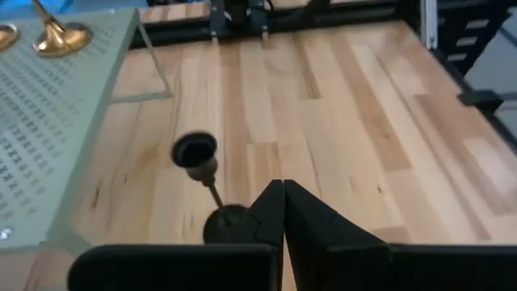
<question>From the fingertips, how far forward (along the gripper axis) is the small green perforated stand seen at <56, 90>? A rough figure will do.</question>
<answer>17 cm</answer>
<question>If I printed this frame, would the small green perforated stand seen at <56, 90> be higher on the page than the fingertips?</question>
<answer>yes</answer>
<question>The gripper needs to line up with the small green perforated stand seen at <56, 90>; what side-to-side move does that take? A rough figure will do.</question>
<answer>left by 22 cm</answer>
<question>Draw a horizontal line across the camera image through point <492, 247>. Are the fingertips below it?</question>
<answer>no</answer>
